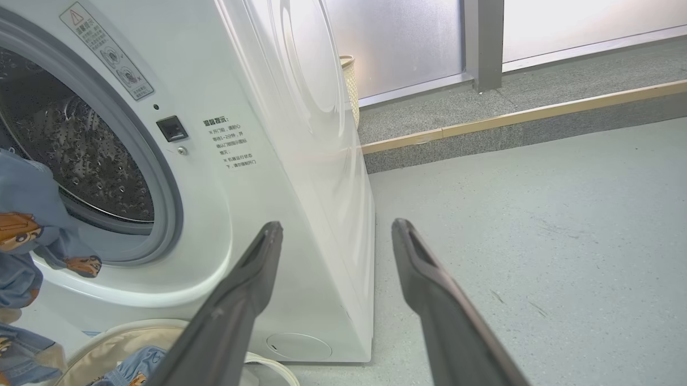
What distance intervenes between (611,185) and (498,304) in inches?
18.43

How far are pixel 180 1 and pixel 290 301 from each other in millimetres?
344

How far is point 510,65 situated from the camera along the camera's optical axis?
3.497 ft

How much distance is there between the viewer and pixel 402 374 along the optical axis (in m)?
0.476

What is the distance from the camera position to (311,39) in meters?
0.391

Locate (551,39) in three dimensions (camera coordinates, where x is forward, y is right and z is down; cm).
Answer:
(102.9, 77.9, -57.4)

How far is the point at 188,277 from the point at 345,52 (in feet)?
3.390

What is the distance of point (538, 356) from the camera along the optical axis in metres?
0.451

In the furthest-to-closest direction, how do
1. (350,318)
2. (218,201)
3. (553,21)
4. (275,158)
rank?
(553,21) → (350,318) → (218,201) → (275,158)

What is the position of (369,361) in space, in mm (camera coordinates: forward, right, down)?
(477, 44, 288)

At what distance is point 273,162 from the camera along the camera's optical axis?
9.66 inches

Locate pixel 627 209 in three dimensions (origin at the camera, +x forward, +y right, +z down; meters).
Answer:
(0.626, 0.645, 0.037)

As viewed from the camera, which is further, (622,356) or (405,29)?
(405,29)

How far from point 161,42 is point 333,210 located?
0.865ft

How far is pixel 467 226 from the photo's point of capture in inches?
28.21

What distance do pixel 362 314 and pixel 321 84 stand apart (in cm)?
37.4

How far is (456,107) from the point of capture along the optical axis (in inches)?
39.26

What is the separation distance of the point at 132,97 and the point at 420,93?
107.8cm

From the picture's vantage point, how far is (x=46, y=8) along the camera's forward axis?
197 mm

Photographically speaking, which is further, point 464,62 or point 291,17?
point 464,62

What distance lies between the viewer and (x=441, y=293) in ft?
0.259

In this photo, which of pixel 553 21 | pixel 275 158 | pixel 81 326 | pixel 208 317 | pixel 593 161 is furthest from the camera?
pixel 553 21

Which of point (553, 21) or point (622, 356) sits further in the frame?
point (553, 21)
